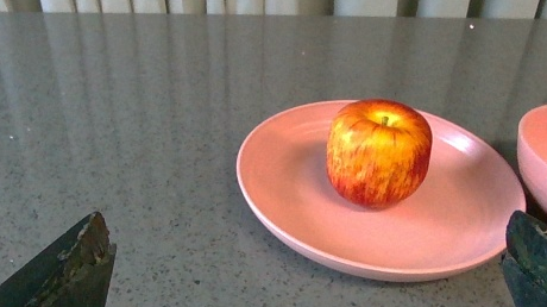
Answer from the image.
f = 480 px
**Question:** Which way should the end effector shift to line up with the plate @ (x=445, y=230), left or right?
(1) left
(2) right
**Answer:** (2) right

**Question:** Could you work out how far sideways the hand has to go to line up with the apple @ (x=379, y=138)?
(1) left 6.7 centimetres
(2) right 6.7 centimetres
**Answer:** (2) right 6.7 centimetres

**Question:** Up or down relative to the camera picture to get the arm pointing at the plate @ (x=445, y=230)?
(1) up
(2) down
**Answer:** (2) down

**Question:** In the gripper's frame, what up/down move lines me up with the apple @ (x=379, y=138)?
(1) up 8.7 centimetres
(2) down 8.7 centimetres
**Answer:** (2) down 8.7 centimetres

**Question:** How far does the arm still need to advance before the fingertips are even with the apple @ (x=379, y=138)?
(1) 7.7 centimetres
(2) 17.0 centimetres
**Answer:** (2) 17.0 centimetres

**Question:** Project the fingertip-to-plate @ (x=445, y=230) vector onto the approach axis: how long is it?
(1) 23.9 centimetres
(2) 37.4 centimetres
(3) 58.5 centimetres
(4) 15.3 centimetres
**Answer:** (4) 15.3 centimetres

